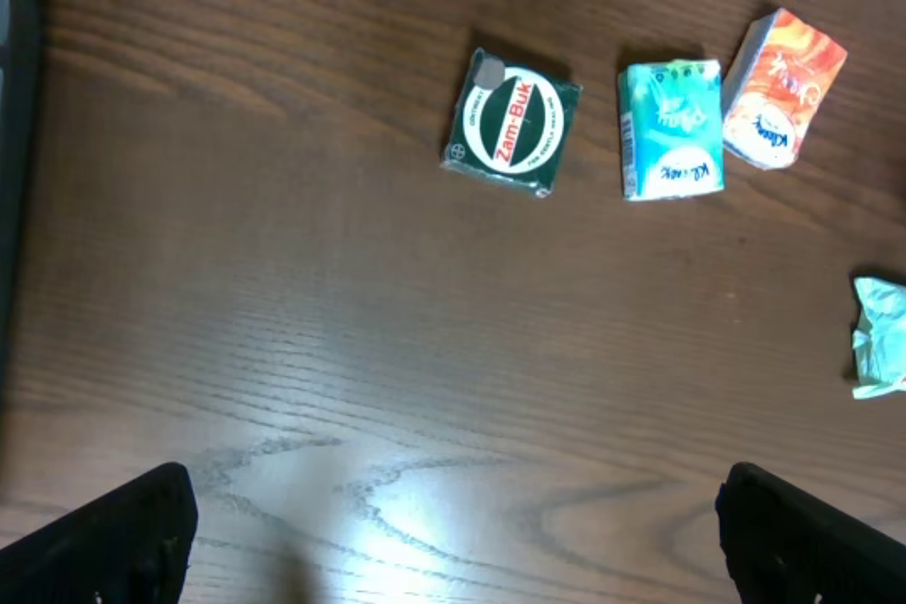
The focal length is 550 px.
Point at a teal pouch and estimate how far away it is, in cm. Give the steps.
Pixel: (670, 91)
Opposite edges: (668, 63), (676, 197)
Span in pixels = sqrt((676 - 668)^2 + (197 - 63)^2) = 134 px
Actual span ≈ 7.3 cm
Distance = focal length * actual span / span in pixels = 550 * 7.3 / 134 = 30.0 cm
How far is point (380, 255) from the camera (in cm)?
32.0
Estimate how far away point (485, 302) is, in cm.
33.1
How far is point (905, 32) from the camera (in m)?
0.34
